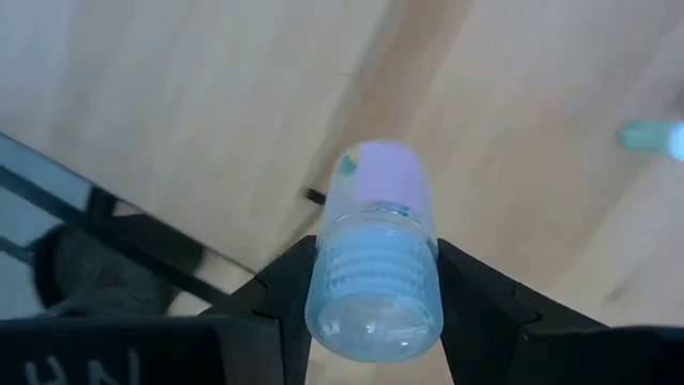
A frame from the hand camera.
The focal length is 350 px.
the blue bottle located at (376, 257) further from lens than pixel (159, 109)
no

